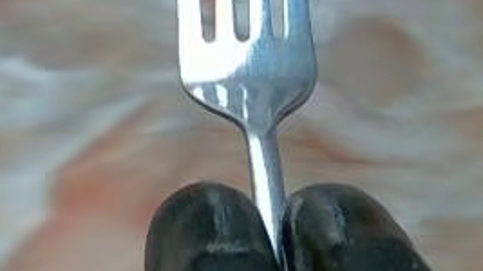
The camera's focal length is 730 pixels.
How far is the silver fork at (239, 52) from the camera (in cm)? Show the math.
Actual size ~ 2.3 cm
Endpoints: (179, 55), (313, 50)
Size in the image = sqrt((313 - 179)**2 + (55 - 50)**2) = 134 px
Depth = focal length * actual size / size in the image = 730 * 2.3 / 134 = 12.5 cm
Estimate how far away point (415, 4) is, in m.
0.306
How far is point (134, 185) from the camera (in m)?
0.222
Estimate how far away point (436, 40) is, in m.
0.284
